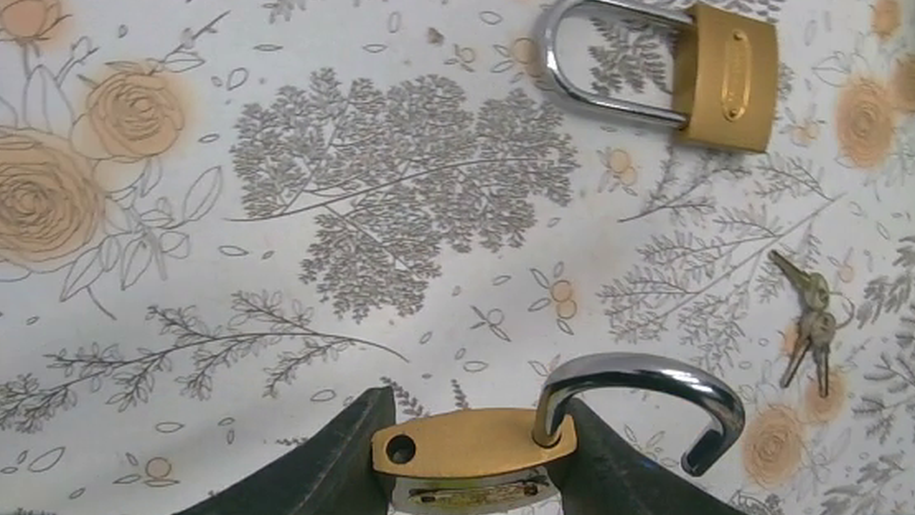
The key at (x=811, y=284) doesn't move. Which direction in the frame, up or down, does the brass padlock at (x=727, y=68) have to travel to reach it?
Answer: Down.
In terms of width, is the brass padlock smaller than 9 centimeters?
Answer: Yep.
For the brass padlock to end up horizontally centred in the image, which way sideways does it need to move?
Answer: Left.
